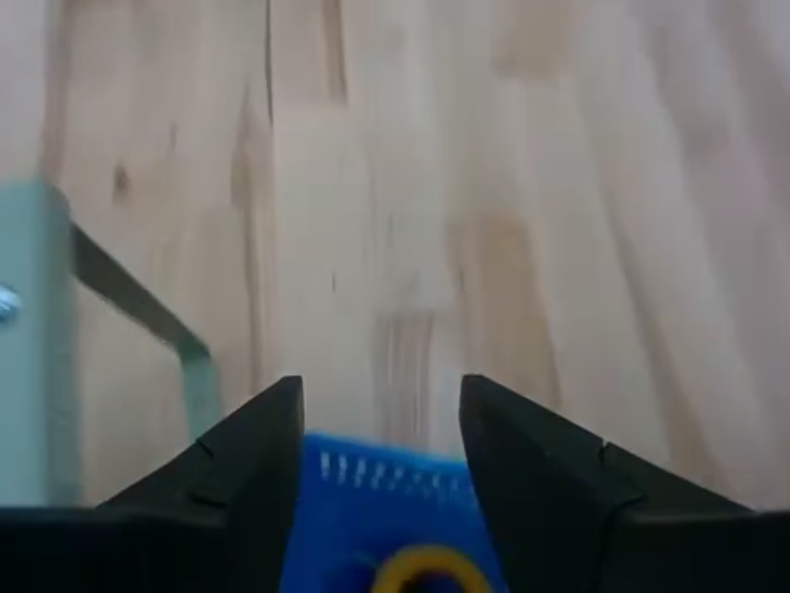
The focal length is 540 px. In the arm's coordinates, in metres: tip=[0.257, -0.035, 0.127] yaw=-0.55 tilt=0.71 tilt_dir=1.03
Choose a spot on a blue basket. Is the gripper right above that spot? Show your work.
Blue basket: pixel (385, 501)
Spot straight below the gripper: (367, 443)
Error right in the image ≈ 0.008 m
Error up in the image ≈ -0.021 m
Image right, in the arm's axes = (cos(yaw), sin(yaw)) = (cos(-0.55), sin(-0.55)) = (0.853, -0.523)
Image up, in the arm's axes = (-sin(yaw), cos(yaw)) = (0.523, 0.853)
Move = error right × image right + error up × image up = 0.008 × (0.853, -0.523) + (-0.021) × (0.523, 0.853) = (-0.004, -0.022) m
Goal = tip + move = (0.257, -0.035) + (-0.004, -0.022) = (0.253, -0.057) m
Length of the move = √((-0.004)² + (-0.022)²) = 0.022 m
Lined up (within 0.02 m)? 0.022 ≥ 0.02, so no
